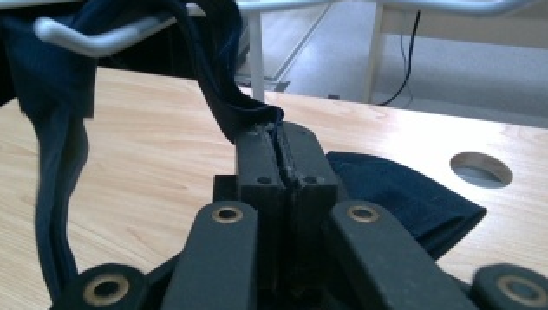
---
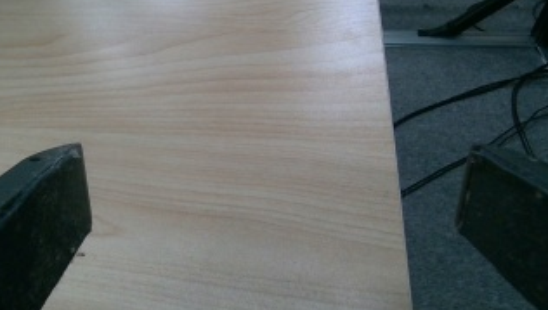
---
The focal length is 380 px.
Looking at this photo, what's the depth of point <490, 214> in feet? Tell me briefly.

Looks like 0.3 ft.

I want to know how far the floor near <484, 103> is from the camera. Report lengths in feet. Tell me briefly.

Roughly 3.9 ft.

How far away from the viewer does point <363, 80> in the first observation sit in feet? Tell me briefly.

Roughly 5.8 ft.

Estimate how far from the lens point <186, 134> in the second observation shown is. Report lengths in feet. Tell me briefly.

Depth: 0.6 ft.

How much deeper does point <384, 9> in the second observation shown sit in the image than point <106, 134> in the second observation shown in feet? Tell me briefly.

Depth difference is 4.4 ft.

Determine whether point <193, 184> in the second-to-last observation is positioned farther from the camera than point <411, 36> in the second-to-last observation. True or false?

False.

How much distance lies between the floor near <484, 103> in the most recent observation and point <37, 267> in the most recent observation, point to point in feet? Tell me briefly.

Somewhere around 4.3 ft.

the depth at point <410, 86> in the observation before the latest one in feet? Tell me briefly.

Its depth is about 5.7 ft.

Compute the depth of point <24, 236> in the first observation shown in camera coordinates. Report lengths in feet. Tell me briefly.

I'd estimate 1.0 ft.

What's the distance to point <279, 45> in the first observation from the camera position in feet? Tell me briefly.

About 6.9 ft.

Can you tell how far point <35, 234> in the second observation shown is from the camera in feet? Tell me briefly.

It's 0.2 ft away.

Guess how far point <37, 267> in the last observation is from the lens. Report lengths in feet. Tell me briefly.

I'd estimate 0.2 ft.

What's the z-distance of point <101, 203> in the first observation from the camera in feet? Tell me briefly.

It's roughly 1.1 ft from the lens.

